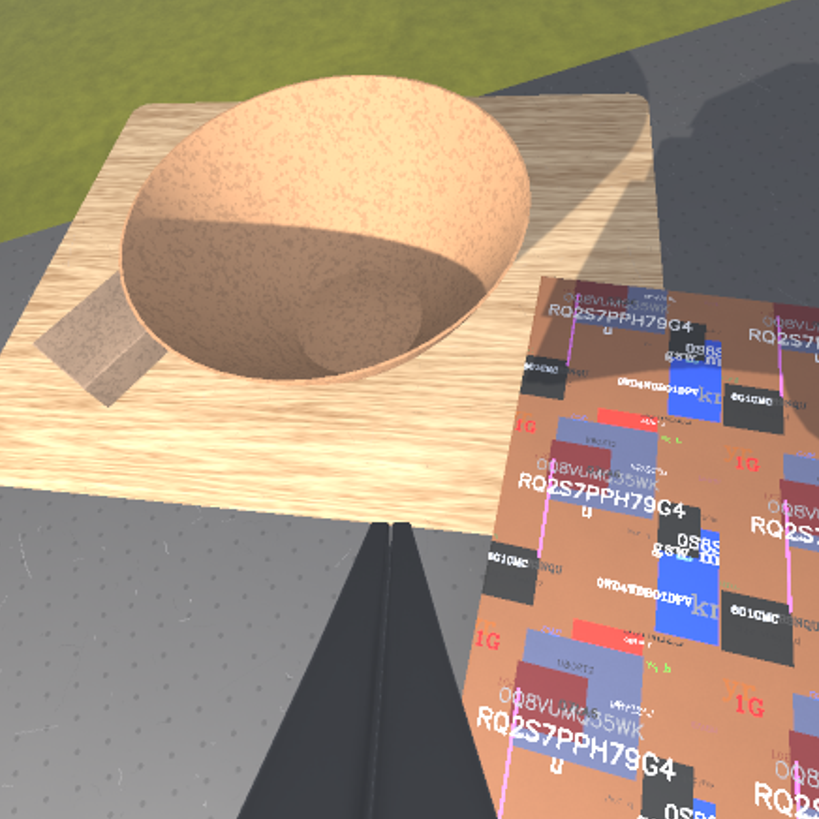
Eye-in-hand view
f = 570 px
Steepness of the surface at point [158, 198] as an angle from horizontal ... 64 deg
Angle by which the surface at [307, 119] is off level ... 61 deg
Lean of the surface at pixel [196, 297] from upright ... 32 deg
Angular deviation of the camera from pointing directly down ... 28 deg
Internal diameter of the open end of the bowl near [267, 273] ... 17.2 cm
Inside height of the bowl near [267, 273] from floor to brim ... 8.2 cm
